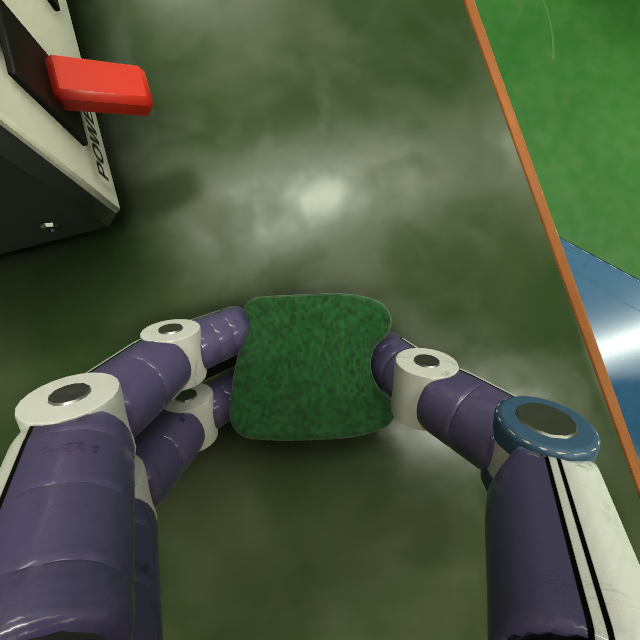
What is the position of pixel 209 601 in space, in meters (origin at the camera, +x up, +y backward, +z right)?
(-0.105, -0.131, -0.041)

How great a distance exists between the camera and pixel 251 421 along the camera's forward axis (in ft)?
0.361

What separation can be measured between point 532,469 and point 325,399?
5.9 centimetres

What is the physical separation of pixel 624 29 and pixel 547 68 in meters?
0.295

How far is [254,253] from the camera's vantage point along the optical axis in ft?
0.475

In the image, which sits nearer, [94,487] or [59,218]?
[94,487]

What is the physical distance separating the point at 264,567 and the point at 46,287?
138mm

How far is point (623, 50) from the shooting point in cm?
108.4

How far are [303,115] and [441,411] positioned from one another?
13.3 centimetres

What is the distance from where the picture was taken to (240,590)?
0.434 ft

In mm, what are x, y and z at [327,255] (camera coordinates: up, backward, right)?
(27, -147, 3)

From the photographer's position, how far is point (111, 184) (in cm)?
12.9

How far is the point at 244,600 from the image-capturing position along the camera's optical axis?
0.132m

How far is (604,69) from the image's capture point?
107.4cm

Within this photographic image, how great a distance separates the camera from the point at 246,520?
13.5 cm

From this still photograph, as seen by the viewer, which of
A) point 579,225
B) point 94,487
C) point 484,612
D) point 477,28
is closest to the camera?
point 94,487

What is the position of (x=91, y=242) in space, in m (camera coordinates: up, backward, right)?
(0.031, -0.141, -0.092)

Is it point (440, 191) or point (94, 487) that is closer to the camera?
point (94, 487)

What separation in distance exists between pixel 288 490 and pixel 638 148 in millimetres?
1454

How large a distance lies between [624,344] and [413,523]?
2.666ft

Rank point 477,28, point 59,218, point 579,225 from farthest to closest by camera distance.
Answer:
point 579,225 > point 477,28 > point 59,218

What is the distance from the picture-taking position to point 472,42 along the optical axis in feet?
0.525

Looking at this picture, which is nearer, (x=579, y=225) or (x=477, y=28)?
(x=477, y=28)
